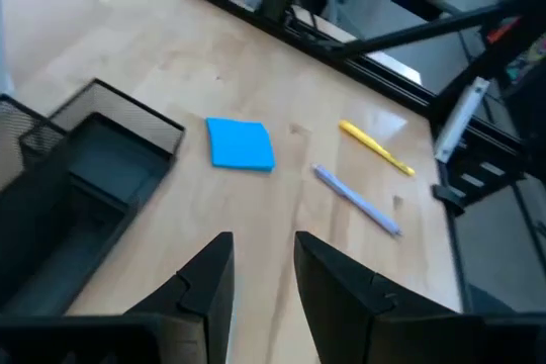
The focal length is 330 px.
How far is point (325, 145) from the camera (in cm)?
47.0
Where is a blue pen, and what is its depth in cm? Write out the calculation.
Position in the image: (324, 175)
Edge pixels: (313, 166), (400, 234)
Size in pixels = √((400 - 313)² + (234 - 166)²) = 110 px
True size ≈ 13.9 cm
Depth = focal length · true size / size in pixels = 330 · 13.9 / 110 = 41.7 cm
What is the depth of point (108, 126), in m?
0.35
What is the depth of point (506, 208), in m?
2.12
